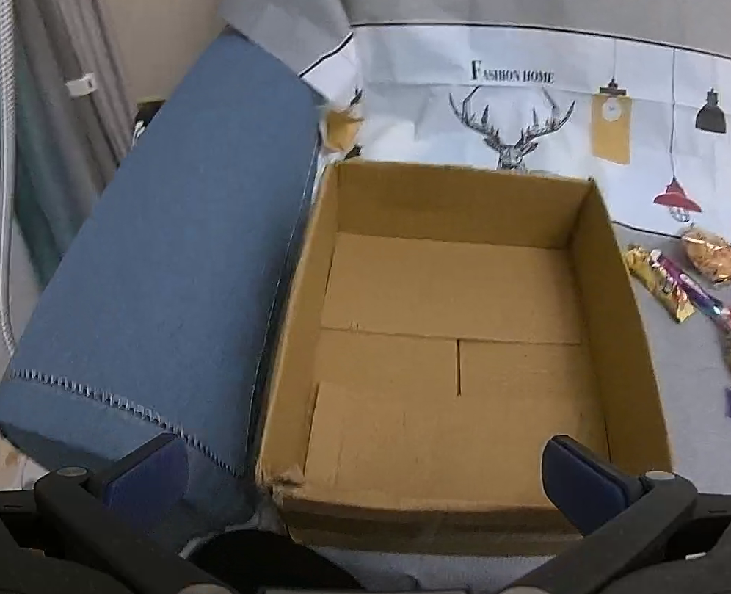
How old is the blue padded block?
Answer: Can't tell from the photo.
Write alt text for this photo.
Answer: A robot gripper hovers over an empty cardboard box beside a blue padded block and some snacks.
How much distance separates the camera from the blue cushion at column 163, row 287? [centimetres] Leave out the unit.
Answer: 39.7
how far away is the point at column 207, row 302 from the camera in this shot
[centimetres] Leave out the unit.
Answer: 40.7
What depth does the camera see the point at column 539, row 63 at? [centimetres] Leave out the unit.
Answer: 69.3
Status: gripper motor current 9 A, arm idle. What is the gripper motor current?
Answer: The gripper motor current is 9 A.
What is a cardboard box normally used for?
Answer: Storing or shipping things.
Could you estimate how far the point at column 6, row 110 is from the camera? [centimetres] Leave out the unit.
Answer: 60.3
